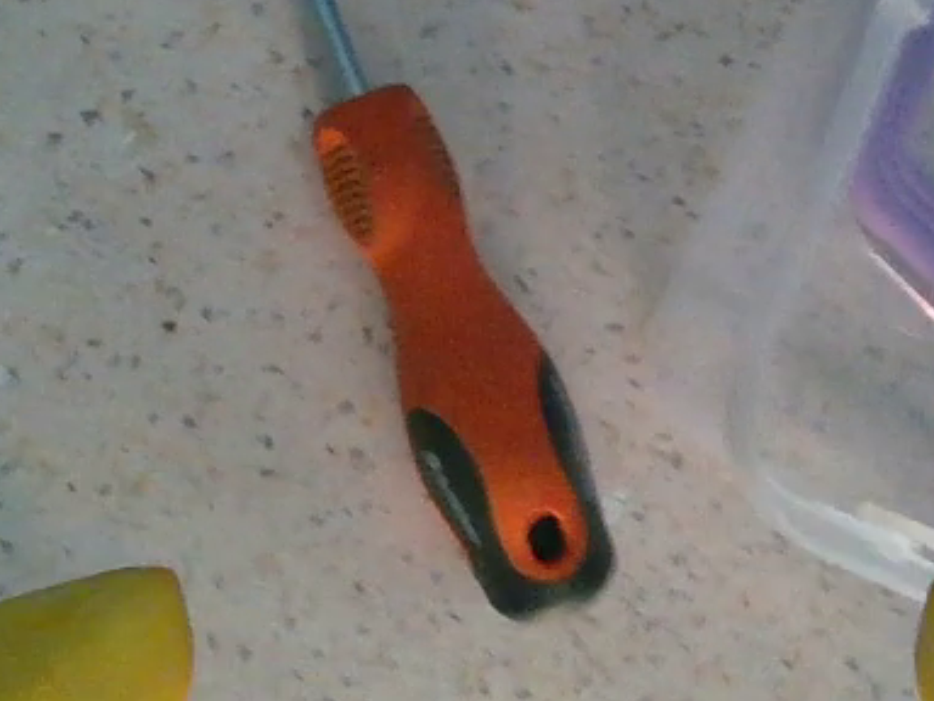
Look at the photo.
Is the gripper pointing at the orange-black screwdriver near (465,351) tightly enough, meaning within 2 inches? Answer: Yes
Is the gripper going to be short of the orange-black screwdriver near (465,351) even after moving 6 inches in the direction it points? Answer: No
